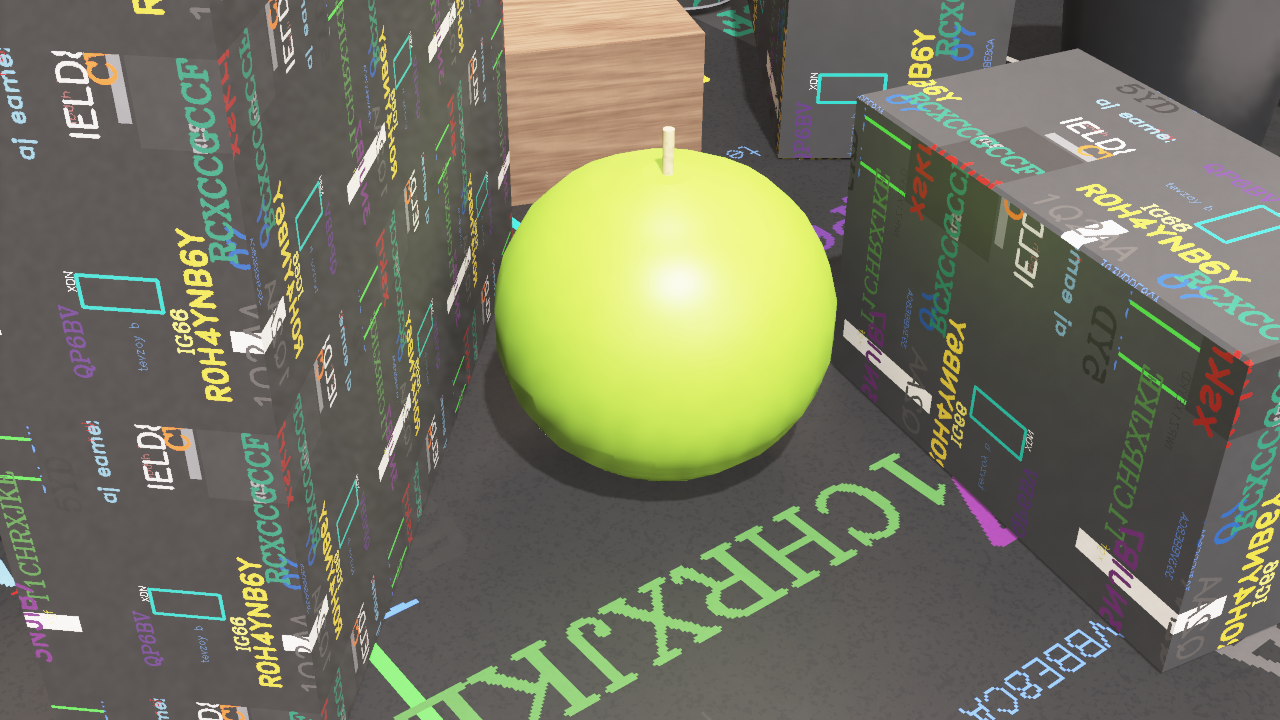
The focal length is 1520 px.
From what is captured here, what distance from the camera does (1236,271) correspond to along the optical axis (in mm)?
282

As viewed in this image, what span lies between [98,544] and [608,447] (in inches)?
4.26

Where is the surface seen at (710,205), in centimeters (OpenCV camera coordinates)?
(1.5, -3.2, 31.4)

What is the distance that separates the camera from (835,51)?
0.462m

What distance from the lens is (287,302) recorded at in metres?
0.234

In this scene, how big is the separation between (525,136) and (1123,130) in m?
0.180

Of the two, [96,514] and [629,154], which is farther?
[629,154]

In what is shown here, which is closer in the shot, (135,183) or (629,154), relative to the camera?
(135,183)

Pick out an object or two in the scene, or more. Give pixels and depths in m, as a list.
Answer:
- box (1081,331): 0.295 m

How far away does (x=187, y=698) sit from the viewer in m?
0.270

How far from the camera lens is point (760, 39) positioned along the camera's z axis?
541 mm

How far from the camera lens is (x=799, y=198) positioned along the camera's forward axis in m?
0.461

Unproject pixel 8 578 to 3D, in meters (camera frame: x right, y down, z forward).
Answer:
(-0.133, 0.046, 0.319)

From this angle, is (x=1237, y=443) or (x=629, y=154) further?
(x=629, y=154)

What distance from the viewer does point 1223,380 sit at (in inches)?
10.39

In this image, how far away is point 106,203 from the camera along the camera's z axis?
0.701 ft

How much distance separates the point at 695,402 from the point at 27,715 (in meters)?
0.142

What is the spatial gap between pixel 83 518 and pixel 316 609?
0.041 meters
